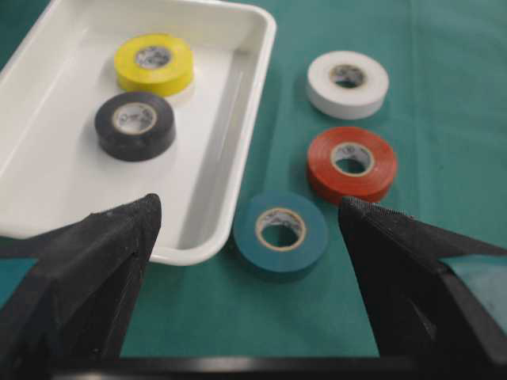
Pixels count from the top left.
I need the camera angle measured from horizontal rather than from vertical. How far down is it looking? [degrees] approx. 54°
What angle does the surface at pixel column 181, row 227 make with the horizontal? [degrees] approx. 1°
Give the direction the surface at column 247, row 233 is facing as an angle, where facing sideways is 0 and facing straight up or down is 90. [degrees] approx. 88°
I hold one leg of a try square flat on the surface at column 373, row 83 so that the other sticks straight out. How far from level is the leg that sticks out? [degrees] approx. 87°
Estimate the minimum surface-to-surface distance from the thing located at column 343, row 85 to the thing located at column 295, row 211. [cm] approx. 10.9 centimeters
